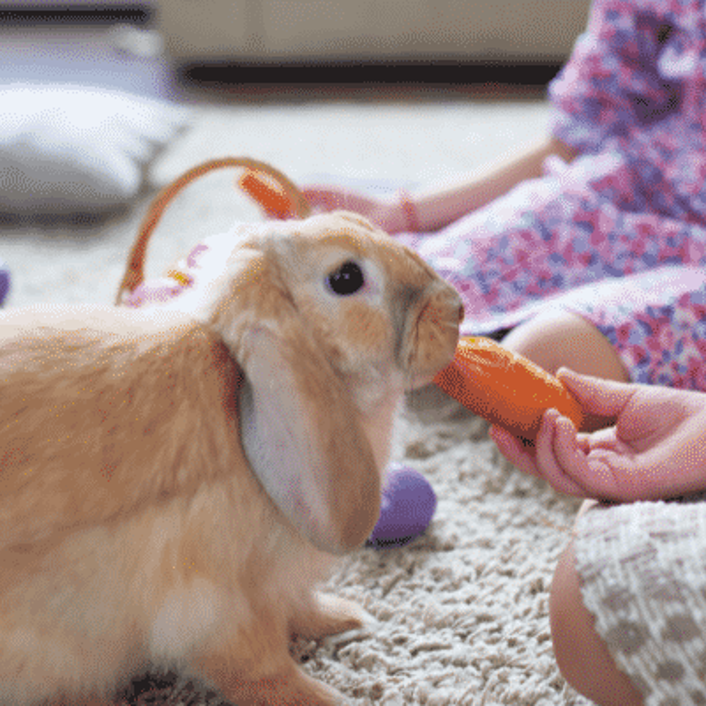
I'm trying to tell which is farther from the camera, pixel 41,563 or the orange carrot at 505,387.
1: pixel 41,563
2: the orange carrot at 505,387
2
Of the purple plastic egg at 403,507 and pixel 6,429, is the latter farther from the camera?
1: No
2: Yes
1
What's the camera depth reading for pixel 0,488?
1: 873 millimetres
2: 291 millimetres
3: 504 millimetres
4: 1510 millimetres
3
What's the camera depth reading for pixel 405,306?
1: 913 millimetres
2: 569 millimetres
2
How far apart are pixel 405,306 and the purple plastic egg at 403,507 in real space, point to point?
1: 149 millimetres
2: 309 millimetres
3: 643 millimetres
1
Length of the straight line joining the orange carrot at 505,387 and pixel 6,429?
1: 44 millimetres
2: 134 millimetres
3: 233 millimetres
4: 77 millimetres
3
